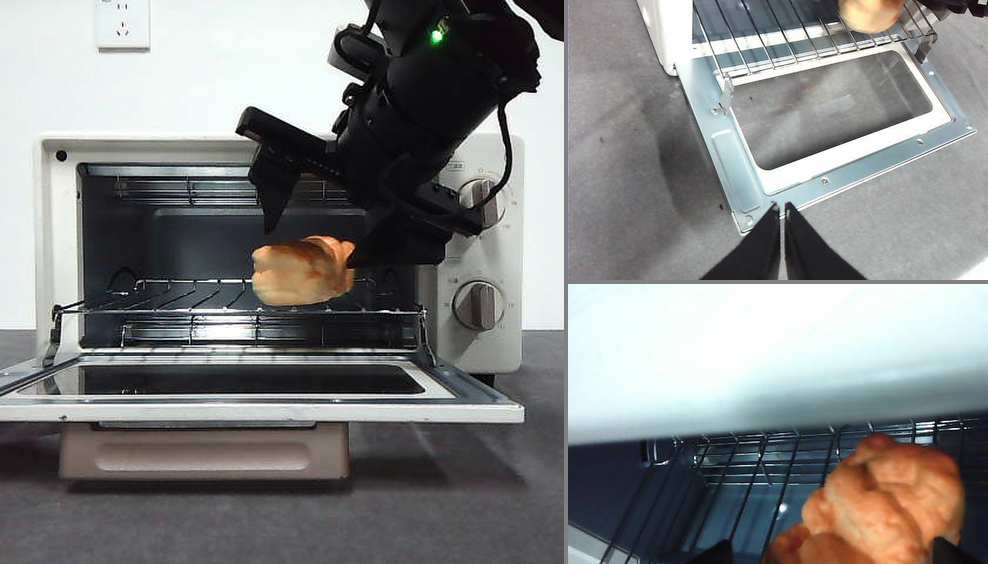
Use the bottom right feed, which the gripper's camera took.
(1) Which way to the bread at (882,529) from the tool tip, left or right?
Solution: right
